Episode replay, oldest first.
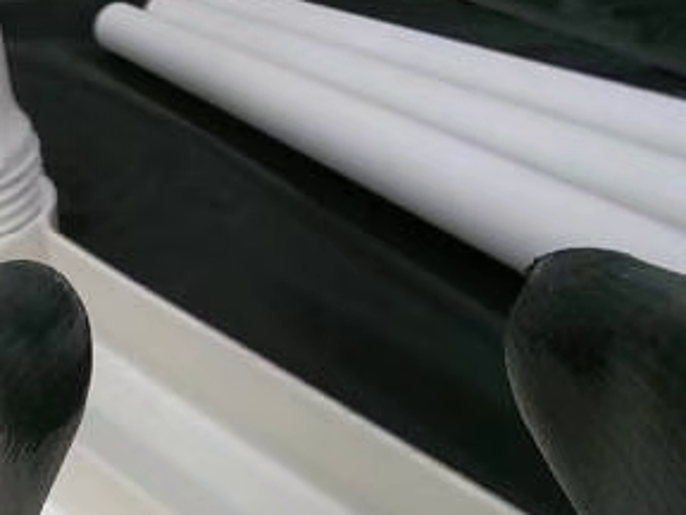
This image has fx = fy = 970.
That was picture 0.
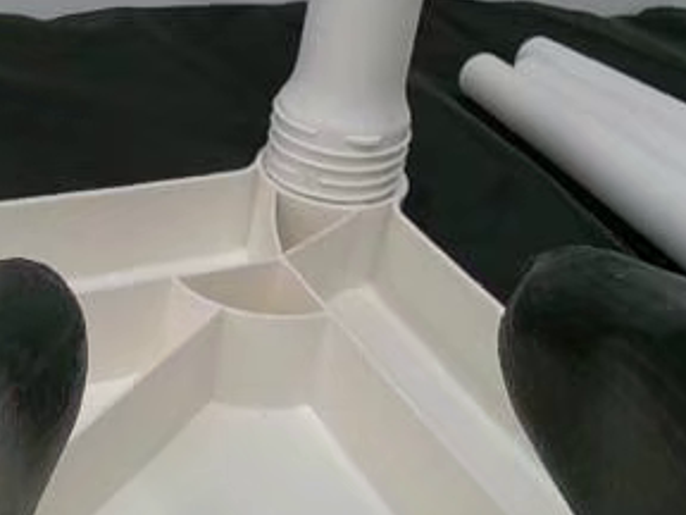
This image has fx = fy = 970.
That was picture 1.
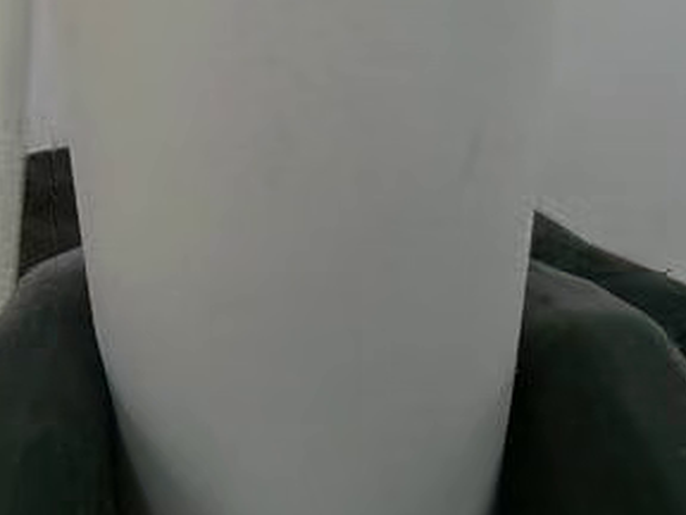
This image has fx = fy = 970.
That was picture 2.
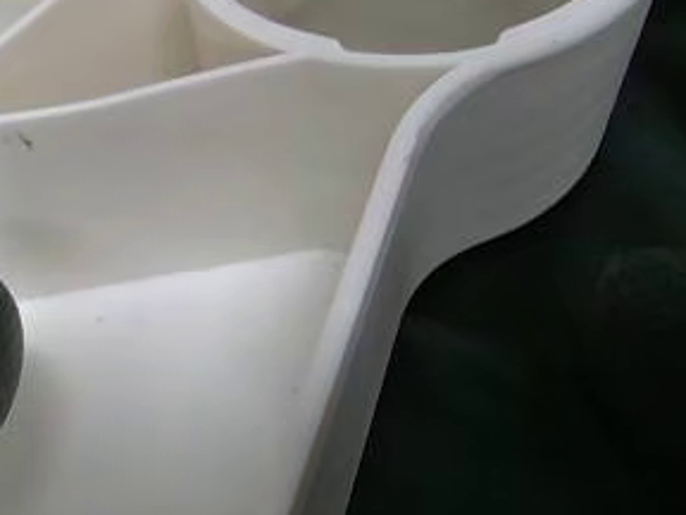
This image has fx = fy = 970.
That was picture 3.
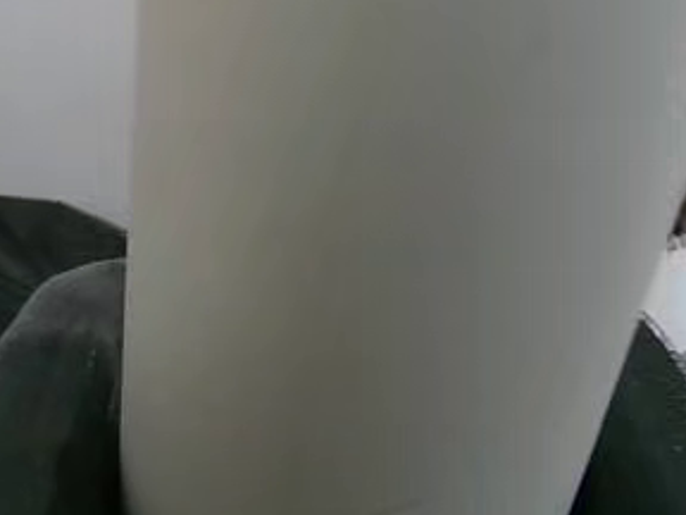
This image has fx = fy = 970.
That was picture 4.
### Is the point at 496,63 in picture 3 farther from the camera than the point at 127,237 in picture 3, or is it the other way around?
The farther one is the point at 127,237 in picture 3.

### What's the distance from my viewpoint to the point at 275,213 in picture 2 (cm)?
It's about 6.0 cm away.

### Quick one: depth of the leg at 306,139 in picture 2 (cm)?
Depth: 5.9 cm.

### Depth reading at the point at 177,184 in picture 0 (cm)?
Somewhere near 40.8 cm.

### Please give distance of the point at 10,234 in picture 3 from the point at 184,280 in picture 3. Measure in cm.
Roughly 2.3 cm in a straight line.

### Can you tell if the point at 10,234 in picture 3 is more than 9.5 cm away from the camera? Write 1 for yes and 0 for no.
1

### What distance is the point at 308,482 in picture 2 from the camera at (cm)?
Close to 6.7 cm.

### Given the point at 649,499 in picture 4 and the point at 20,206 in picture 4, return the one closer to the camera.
It looks like the point at 649,499 in picture 4 is nearer.

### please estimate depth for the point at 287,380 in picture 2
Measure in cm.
Maybe 6.4 cm.

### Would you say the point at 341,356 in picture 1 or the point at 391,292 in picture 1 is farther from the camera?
I'd go with the point at 391,292 in picture 1.

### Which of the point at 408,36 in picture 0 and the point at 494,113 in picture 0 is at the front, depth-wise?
The point at 494,113 in picture 0.

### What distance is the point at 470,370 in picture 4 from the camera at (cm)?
Roughly 5.6 cm from the viewpoint.

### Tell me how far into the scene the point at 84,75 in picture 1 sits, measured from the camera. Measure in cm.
I'd estimate 46.5 cm.

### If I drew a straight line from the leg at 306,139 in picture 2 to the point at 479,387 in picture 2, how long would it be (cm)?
Roughly 2.2 cm.

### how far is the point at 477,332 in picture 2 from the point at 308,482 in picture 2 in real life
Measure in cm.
~1.5 cm

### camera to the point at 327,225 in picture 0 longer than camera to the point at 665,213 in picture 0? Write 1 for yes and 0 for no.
1

